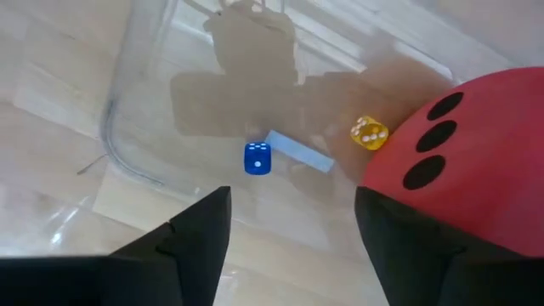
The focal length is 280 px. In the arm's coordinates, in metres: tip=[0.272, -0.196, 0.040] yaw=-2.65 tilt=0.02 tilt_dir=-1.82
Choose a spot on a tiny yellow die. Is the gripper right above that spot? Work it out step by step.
Tiny yellow die: at (369, 131)
Where the gripper would land: (286, 154)
Offset right in the image: about 0.044 m
Offset up in the image: about 0.015 m
Image right, in the arm's axes = (cos(yaw), sin(yaw)) = (cos(-2.65), sin(-2.65)) = (-0.882, -0.472)
Image up, in the arm's axes = (-sin(yaw), cos(yaw)) = (0.472, -0.882)
Move = offset right * image right + offset up * image up = 0.044 * (-0.882, -0.472) + 0.015 * (0.472, -0.882) = (-0.032, -0.034) m
Goal = tip + move = (0.272, -0.196) + (-0.032, -0.034) = (0.240, -0.230) m
Length of the move = sqrt((-0.032)^2 + (-0.034)^2) = 0.047 m
Lined up (within 0.02 m)? 0.047 >= 0.02, so no
